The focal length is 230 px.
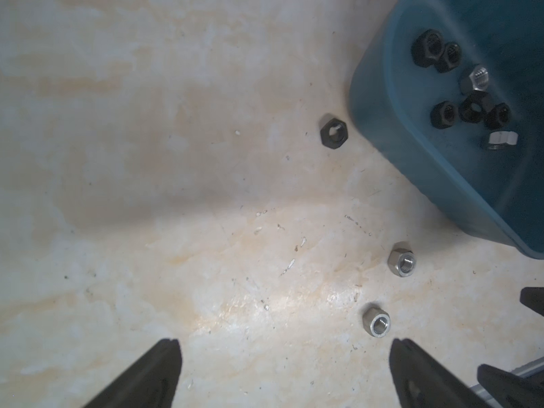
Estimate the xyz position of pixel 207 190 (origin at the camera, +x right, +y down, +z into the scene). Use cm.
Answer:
(-5.1, -1.0, 18.4)

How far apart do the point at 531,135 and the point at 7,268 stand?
19.20 inches

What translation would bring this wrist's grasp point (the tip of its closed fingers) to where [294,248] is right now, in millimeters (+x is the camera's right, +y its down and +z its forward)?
(18, -17, 110)

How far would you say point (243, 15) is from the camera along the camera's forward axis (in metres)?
0.18

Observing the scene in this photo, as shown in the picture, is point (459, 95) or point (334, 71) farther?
point (459, 95)

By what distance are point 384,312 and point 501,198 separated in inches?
7.29

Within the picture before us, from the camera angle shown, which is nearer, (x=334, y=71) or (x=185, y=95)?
(x=185, y=95)

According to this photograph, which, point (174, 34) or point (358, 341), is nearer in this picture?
point (174, 34)

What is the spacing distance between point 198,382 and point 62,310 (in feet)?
0.38

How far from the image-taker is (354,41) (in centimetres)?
20.5

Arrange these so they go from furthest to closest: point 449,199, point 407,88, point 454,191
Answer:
point 407,88 → point 449,199 → point 454,191

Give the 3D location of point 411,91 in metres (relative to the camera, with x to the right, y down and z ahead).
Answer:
(0.134, -0.099, 0.219)

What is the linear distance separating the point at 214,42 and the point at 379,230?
0.685 ft

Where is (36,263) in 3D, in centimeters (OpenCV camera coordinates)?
(-16.3, 3.9, 16.1)

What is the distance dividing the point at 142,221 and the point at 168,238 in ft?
0.07

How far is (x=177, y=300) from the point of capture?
0.18 m

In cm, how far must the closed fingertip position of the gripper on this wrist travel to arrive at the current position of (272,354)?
13.3

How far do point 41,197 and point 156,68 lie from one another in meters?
0.12

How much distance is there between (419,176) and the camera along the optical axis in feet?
0.64

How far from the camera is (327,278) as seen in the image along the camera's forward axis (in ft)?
0.69

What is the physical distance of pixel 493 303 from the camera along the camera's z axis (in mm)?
262

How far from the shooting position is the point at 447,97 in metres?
0.23

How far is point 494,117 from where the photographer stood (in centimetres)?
23.1

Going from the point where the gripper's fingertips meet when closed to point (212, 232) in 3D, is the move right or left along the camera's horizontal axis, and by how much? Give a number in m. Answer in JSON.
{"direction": "left", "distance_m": 0.051}

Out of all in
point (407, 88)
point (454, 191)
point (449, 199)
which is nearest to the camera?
point (454, 191)

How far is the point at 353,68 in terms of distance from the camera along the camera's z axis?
0.21 metres

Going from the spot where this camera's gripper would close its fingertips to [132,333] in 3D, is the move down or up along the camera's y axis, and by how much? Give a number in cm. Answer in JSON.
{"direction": "down", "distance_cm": 4.0}
